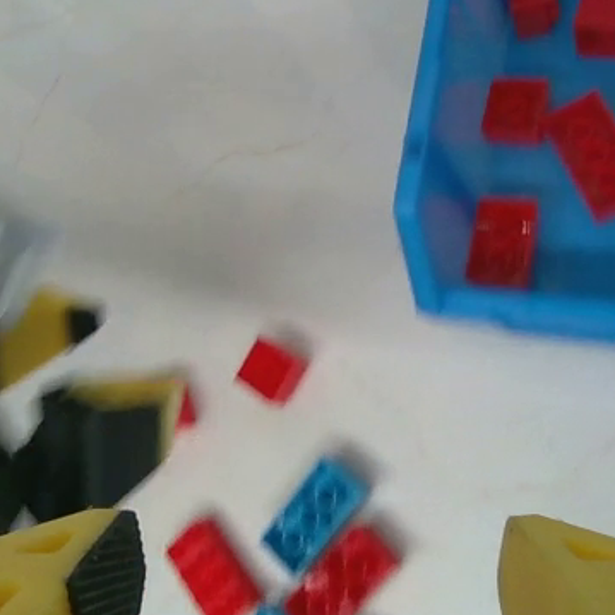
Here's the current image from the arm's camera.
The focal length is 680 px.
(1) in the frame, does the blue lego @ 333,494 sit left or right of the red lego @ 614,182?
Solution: Left
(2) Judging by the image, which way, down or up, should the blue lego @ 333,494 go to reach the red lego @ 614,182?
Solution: Up
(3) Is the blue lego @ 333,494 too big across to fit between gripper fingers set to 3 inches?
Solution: No
